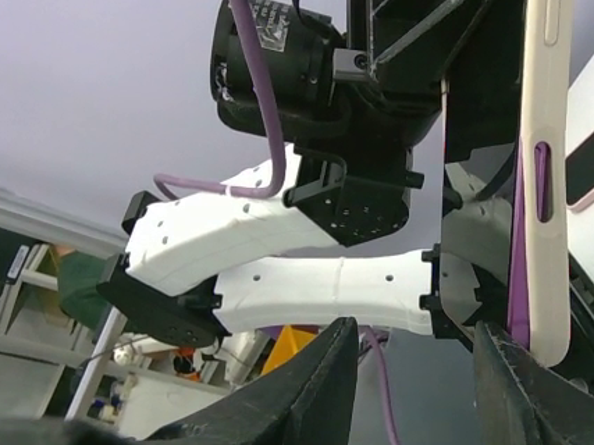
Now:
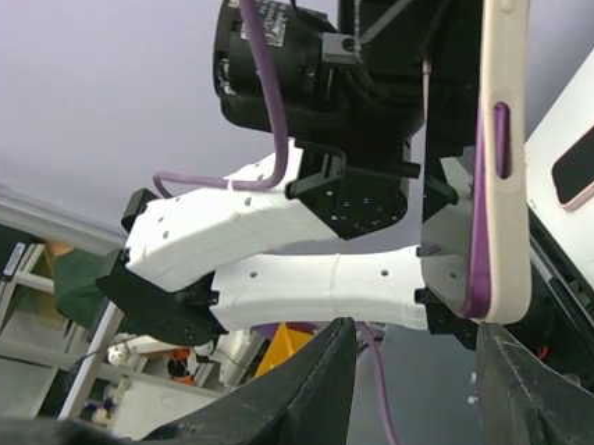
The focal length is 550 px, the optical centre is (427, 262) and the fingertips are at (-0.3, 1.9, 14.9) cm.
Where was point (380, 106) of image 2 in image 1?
[386, 116]
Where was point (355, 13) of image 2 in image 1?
[368, 28]
